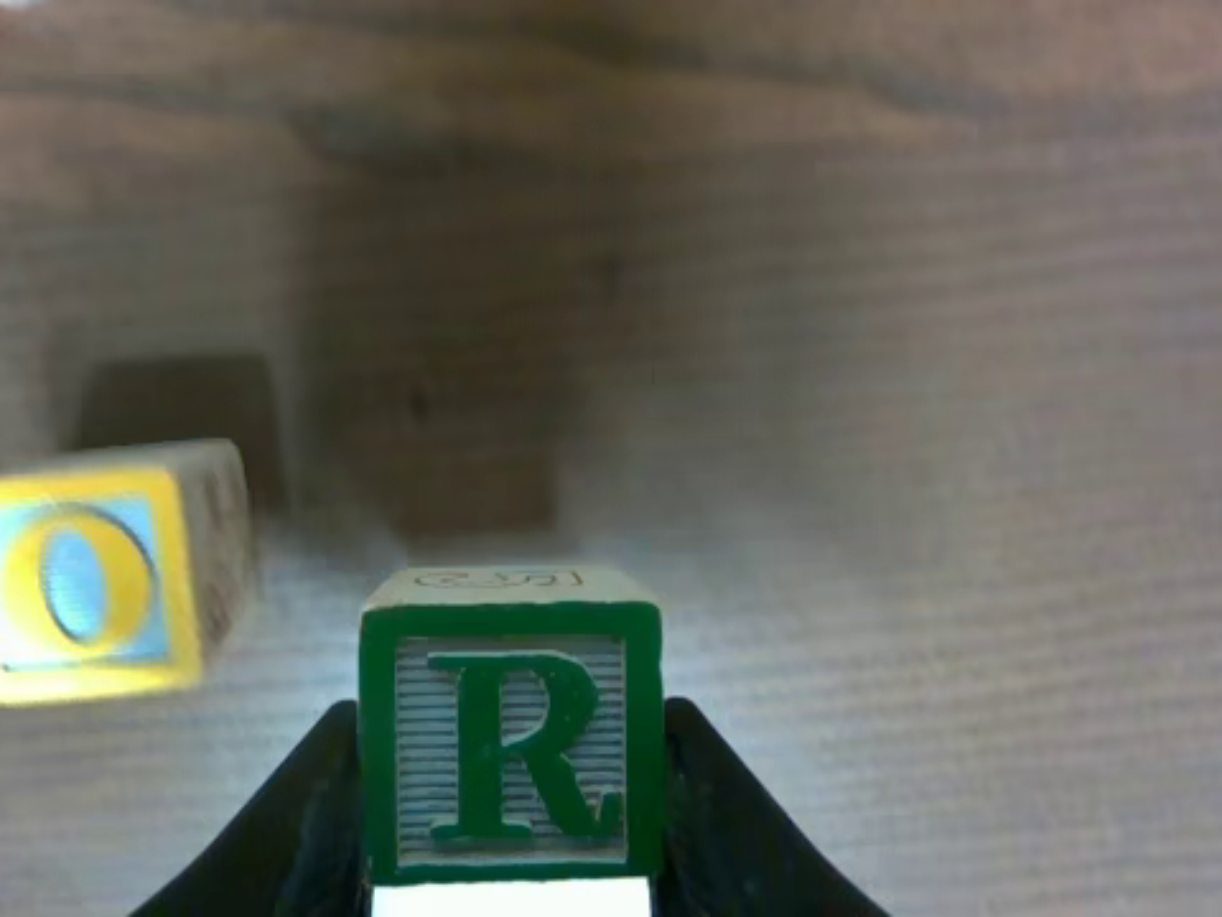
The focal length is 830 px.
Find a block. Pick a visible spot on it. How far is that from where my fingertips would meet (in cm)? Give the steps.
Where the fingertips would meet: at (486, 752), depth ≈ 9.5 cm
Block: at (507, 653), depth ≈ 7.8 cm
Forward = object depth - fingertip depth = 7.8 - 9.5 = -1.7 cm
Right of the fingertips ≈ 0.2 cm
Down from the fingertips ≈ -1.5 cm
Distance = √(forward² + right² + down²) = √((-1.7)² + 0.2² + (-1.5)²) = 2.3 cm
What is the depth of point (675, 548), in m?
0.140
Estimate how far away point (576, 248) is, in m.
0.133
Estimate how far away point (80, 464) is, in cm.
12.0
